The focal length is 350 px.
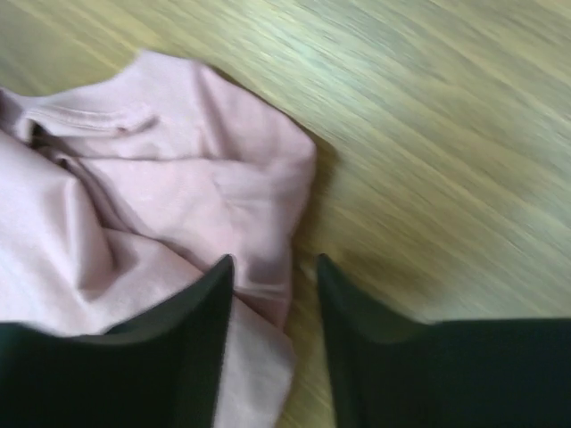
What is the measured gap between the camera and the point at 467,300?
13.9 cm

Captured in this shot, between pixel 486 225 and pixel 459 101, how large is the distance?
47 mm

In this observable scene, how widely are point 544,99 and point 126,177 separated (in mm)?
191

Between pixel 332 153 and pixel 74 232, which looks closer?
pixel 332 153

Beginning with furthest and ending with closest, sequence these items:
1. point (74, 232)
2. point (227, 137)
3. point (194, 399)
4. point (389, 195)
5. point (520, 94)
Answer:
1. point (74, 232)
2. point (227, 137)
3. point (389, 195)
4. point (520, 94)
5. point (194, 399)

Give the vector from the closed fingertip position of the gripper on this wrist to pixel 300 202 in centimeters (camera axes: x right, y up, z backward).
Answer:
(1.1, 2.5, 0.5)

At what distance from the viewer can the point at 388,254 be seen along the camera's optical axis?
14.8cm

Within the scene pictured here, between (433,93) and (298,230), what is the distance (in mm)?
79

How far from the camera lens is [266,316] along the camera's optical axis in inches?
6.37

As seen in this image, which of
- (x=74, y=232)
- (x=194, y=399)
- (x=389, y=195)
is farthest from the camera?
(x=74, y=232)

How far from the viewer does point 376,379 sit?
52mm

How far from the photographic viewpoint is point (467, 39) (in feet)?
0.387

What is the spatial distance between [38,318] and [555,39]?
0.278 meters

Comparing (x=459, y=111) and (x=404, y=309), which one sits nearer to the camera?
(x=459, y=111)

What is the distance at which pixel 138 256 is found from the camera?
0.180 metres

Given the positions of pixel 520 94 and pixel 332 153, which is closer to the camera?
pixel 520 94

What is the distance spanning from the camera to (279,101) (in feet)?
0.494

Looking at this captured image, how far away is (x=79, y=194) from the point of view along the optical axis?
0.192 m

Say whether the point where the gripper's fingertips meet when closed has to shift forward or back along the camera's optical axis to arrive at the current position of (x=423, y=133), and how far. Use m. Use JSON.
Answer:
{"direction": "back", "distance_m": 0.018}

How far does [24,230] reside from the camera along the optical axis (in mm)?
196

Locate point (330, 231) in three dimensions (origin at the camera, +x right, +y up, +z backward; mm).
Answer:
(19, -7, -156)

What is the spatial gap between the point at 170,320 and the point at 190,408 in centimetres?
2.0

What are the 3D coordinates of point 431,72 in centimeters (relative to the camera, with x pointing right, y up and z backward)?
(5.1, 5.1, -12.5)

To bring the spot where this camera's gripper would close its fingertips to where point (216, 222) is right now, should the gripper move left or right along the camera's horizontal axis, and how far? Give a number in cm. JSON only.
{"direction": "left", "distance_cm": 2.8}

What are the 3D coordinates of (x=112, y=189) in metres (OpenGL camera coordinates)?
(-0.101, 0.015, -0.201)

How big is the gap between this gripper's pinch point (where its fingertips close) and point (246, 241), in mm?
16
